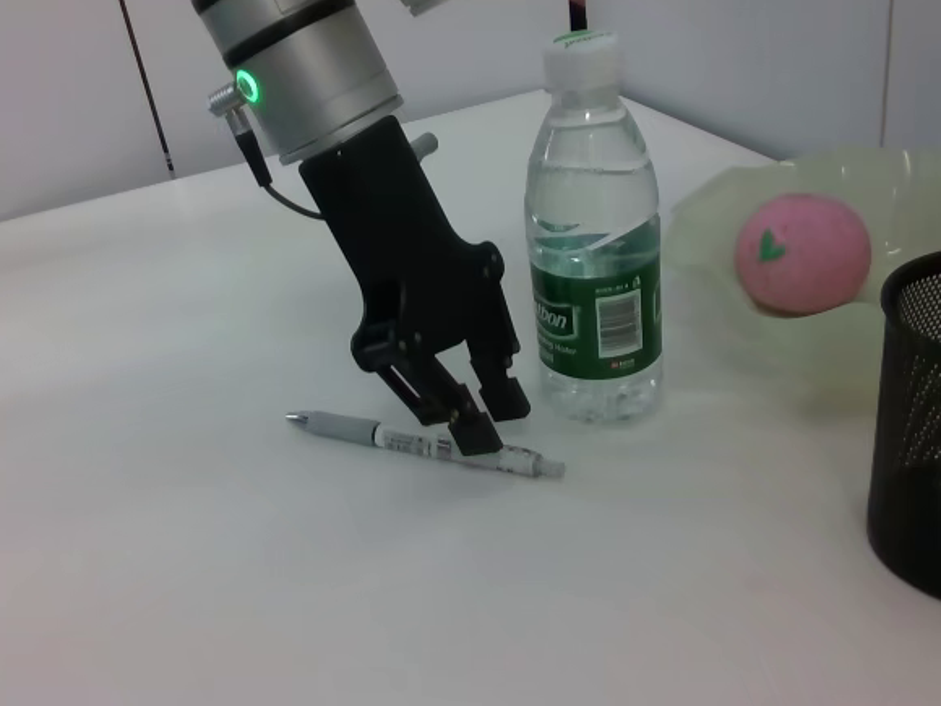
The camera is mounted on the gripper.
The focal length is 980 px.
The bottle seen at (592, 236) measures 2.3 inches across.
In the comparison between the peach seen at (803, 255) and the bottle seen at (592, 236), the closer to the camera is the bottle.
In real life, the bottle seen at (592, 236) is about 7.0 inches long.
